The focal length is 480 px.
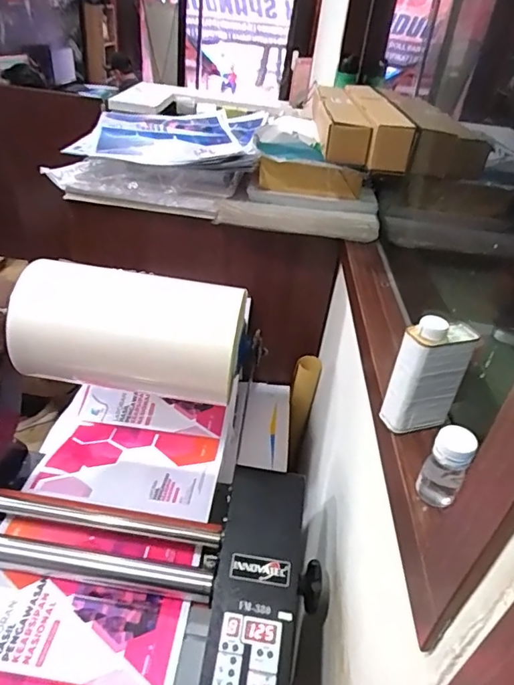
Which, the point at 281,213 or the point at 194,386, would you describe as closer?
the point at 194,386

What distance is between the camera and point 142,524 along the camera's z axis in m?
0.770

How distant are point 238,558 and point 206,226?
0.677m

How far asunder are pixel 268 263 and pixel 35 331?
0.545m

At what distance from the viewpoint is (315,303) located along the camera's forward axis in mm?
1128

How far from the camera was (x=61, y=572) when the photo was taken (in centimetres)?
69.2

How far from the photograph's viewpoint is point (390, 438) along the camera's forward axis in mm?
511

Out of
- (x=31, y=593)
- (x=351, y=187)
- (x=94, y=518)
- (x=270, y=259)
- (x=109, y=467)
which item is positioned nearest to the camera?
(x=31, y=593)

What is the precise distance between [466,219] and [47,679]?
42.31 inches

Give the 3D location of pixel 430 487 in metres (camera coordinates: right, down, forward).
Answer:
(0.165, 0.138, 0.454)

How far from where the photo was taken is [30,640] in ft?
2.061

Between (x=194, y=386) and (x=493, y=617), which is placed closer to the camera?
(x=493, y=617)

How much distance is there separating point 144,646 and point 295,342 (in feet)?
2.408

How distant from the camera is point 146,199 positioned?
973 millimetres

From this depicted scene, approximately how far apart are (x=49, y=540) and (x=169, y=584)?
8.14 inches

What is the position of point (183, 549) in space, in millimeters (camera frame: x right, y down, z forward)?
(-116, 328, 753)

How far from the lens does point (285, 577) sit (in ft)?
2.140

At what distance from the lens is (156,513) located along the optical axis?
800 mm

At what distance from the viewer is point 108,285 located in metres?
0.755

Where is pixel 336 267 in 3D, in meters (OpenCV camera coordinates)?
(0.178, -0.168, 1.059)

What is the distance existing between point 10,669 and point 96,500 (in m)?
0.254

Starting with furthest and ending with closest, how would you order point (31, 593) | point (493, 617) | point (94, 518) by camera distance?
point (94, 518), point (31, 593), point (493, 617)
